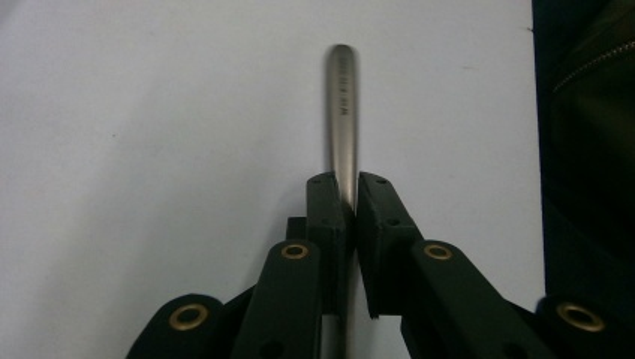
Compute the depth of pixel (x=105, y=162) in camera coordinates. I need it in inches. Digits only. 5
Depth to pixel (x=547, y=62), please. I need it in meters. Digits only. 0.24
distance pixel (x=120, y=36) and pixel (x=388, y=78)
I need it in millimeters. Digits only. 117
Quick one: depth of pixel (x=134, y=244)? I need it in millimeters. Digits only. 106
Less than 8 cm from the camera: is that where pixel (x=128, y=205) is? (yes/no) No.
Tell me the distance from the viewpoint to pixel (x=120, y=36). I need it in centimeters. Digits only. 14
